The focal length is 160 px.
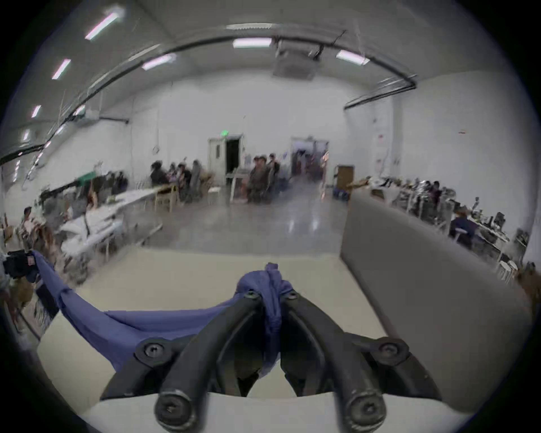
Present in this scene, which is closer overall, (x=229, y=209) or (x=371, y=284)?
(x=371, y=284)

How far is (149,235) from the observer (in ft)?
7.30

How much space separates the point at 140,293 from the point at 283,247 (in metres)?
1.88

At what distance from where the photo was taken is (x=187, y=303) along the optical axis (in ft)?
2.33

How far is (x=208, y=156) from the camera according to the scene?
245.26 inches

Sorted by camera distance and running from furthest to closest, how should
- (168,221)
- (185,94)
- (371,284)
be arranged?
1. (185,94)
2. (168,221)
3. (371,284)

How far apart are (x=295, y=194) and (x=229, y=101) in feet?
15.76

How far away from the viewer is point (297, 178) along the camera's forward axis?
690.7cm

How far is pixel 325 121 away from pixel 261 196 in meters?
4.59

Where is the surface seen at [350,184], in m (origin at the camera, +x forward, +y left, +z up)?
(4.471, -2.446, 0.992)

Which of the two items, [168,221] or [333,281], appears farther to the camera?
[168,221]

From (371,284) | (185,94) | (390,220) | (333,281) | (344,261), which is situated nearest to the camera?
(390,220)

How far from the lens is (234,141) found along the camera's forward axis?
6142 millimetres

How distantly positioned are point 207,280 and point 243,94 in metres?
7.12

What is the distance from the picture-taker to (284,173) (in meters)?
5.89

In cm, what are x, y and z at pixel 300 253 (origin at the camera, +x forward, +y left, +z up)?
(215.5, -41.3, -51.6)

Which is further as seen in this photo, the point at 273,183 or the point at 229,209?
the point at 273,183

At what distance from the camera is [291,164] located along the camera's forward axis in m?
6.57

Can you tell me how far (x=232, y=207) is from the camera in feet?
13.11

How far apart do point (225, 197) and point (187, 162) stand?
125.19 inches

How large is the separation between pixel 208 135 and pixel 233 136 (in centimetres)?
107.7

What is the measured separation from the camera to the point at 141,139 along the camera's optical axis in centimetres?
550.2

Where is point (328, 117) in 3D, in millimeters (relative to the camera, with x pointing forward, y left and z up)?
(5882, -2559, 4341)
